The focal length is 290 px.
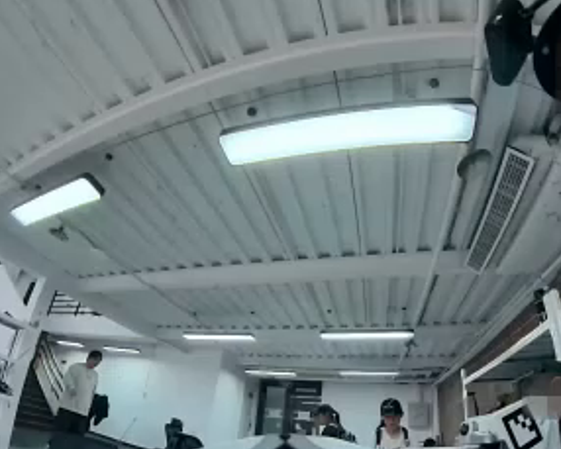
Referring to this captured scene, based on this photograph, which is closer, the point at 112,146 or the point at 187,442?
the point at 187,442

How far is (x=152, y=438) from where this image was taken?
4369 millimetres

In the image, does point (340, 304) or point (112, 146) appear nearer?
point (112, 146)

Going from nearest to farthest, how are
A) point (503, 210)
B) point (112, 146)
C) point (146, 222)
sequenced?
point (503, 210) < point (112, 146) < point (146, 222)

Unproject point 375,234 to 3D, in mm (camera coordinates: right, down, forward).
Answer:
(822, 70, 2503)

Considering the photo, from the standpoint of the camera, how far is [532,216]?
1.619 metres

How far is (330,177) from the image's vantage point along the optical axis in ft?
6.854

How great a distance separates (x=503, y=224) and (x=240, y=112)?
1.863 m

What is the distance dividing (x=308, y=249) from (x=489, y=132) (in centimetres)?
178.3

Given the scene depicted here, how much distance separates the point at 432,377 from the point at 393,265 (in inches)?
143.32

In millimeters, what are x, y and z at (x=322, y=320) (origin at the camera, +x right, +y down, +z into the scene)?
(640, 1429, 4220)

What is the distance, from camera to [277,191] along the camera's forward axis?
7.391ft

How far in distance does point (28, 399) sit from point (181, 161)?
6632 millimetres

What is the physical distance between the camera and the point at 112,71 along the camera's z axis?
1553 mm

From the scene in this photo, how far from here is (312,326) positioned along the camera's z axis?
14.775 feet

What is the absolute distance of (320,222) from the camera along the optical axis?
2.476 metres

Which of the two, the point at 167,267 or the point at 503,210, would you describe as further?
the point at 167,267

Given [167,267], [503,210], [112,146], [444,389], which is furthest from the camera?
[444,389]

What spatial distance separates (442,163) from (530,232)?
32.22 inches

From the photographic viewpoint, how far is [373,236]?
2533 mm

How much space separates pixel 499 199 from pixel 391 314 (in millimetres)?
2543

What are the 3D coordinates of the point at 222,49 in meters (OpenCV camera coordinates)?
(-0.292, -0.913, 1.464)

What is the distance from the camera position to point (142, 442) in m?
4.353
